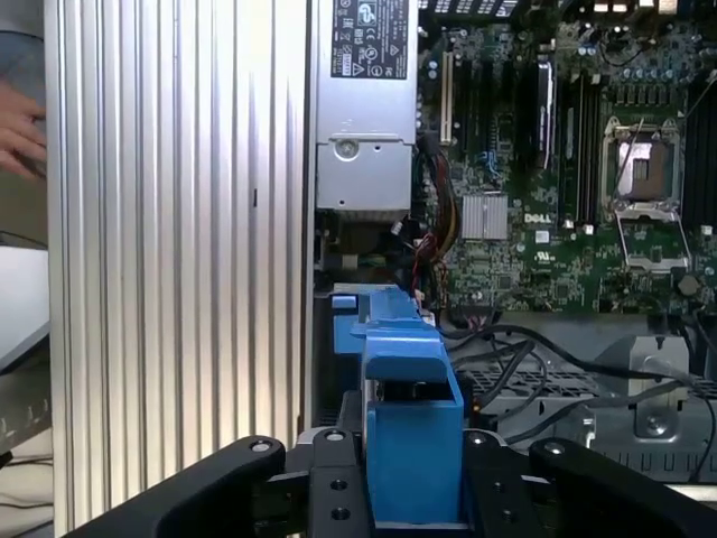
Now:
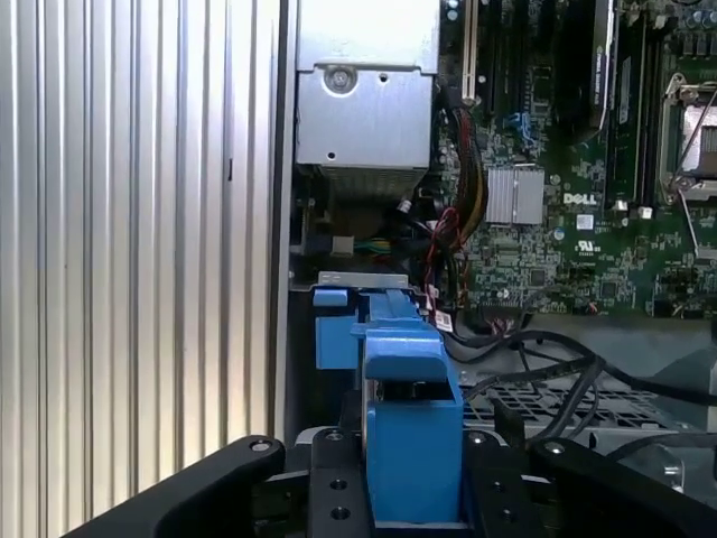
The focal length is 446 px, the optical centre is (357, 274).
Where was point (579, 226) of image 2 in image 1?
[538, 240]
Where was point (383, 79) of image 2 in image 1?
[377, 148]
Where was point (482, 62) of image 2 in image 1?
[457, 110]
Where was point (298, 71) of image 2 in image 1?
[317, 143]
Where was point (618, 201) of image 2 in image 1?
[566, 220]
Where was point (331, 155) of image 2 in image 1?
[341, 202]
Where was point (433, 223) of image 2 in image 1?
[418, 241]
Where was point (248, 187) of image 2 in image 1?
[269, 213]
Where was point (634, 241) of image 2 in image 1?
[582, 251]
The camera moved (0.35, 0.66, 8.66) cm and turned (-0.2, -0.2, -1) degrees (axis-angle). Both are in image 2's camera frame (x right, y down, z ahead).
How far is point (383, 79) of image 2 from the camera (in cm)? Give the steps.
In image 1: (377, 148)
Lens distortion: small
With the camera's turn undone = (377, 148) rotated by (0.2, 0.2, 1) degrees = (381, 147)
Disparity in y = 147 - 79 = 68 px
Pixels from centre = 147 - 274 = -127 px
Depth = (focal length * move down - pixels from centre * move ahead) / disparity = (446 * 0.66 - (-127) * 8.66) / 68 = (294.36 - (-1099.82)) / 68 = 1394.18 / 68 = 20.5 cm
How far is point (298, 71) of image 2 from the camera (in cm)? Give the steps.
In image 1: (317, 143)
Lens distortion: small
With the camera's turn undone = (317, 143) rotated by (0.2, 0.2, 1) degrees = (321, 141)
Disparity in y = 141 - 71 = 70 px
Pixels from centre = 141 - 274 = -133 px
Depth = (focal length * move down - pixels from centre * move ahead) / disparity = (446 * 0.66 - (-133) * 8.66) / 70 = (294.36 - (-1151.78)) / 70 = 1446.14 / 70 = 20.7 cm
